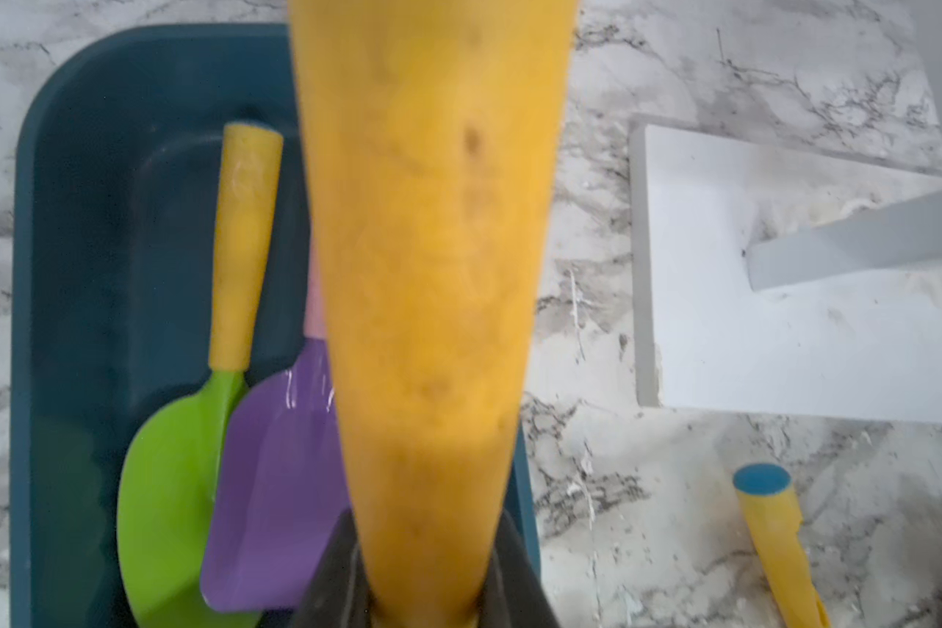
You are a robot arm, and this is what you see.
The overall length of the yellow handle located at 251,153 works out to 0.099 m.
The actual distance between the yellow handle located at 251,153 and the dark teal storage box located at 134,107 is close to 0.052 m.
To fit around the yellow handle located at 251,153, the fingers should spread 0.022 m.
